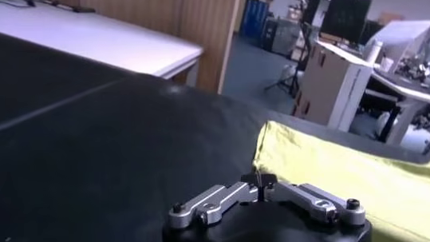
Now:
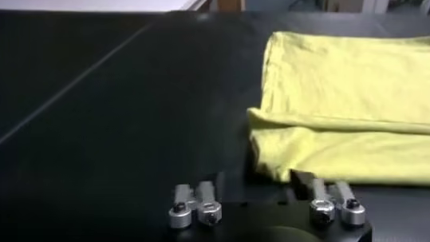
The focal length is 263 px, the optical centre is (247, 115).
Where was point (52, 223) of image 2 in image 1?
out of view
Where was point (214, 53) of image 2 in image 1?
[173, 137]
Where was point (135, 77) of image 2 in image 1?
[64, 148]
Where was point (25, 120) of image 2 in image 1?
out of view
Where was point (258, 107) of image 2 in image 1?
hidden
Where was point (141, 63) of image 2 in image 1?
[82, 129]
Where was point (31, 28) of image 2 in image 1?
out of view
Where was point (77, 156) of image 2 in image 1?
out of view
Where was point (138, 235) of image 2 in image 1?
out of view
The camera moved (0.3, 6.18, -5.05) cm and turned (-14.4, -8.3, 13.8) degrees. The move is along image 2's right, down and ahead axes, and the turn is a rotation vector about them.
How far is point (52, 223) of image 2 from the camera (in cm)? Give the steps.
Match in image 1: out of view, so can't triangulate
Depth by eye: about 21.5 cm
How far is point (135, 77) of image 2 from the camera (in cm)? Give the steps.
Match in image 1: (64, 148)
Lens distortion: small
Without the rotation = (64, 148) rotated by (14.4, 8.3, -13.8) degrees = (122, 117)
Parallax in y = 117 - 77 = 40 px
Pixels from centre = 117 - 115 = 2 px
Depth = (focal length * move down - pixels from centre * move ahead) / parallax = (263 * 6.18 - 2 * (-5.05)) / 40 = (1625.34 - (-10.1)) / 40 = 1635.44 / 40 = 40.9 cm
